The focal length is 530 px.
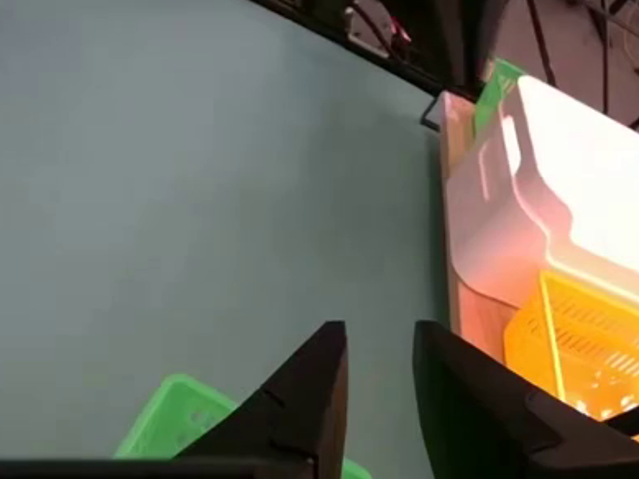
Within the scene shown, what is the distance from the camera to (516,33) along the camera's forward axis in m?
3.123

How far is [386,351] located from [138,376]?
164mm

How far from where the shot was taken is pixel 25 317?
11.23 inches

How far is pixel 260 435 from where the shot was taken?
0.204 ft

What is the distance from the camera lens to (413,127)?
551 mm

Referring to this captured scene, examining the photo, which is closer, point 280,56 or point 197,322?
point 197,322

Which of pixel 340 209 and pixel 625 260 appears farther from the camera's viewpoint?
pixel 340 209

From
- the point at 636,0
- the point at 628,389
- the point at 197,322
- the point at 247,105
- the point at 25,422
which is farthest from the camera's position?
the point at 636,0

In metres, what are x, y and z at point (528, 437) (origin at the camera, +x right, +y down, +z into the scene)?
(0.025, 0.024, 0.062)

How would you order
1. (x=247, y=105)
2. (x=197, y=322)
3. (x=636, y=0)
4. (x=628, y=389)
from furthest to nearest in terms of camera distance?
(x=636, y=0), (x=247, y=105), (x=628, y=389), (x=197, y=322)

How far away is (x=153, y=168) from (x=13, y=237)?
10.4cm

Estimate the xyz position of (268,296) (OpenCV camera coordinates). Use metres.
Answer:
(-0.033, 0.038, 0.356)

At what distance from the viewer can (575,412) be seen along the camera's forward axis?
0.068 meters

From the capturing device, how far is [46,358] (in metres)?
0.278

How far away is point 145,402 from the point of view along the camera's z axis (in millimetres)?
283

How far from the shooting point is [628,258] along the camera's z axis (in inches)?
13.83

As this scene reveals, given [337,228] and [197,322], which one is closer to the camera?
[197,322]

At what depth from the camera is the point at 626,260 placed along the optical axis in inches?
13.70

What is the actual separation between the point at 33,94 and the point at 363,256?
0.260m

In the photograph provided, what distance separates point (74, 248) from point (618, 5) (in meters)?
4.282

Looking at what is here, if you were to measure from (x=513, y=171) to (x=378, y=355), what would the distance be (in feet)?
0.504

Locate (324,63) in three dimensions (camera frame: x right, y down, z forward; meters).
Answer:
(0.006, -0.180, 0.552)

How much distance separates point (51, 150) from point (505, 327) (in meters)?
0.327
